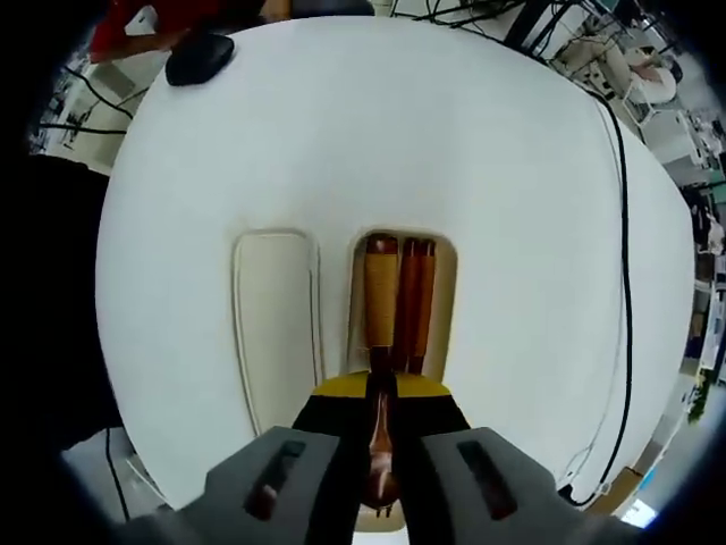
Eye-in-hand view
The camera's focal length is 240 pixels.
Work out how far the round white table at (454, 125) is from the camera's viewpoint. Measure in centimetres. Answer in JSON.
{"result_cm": 13.8}
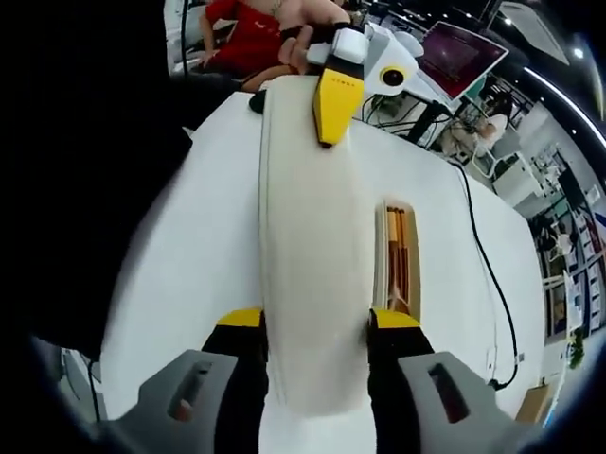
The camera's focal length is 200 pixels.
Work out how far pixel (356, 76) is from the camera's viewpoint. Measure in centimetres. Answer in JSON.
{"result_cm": 9.5}
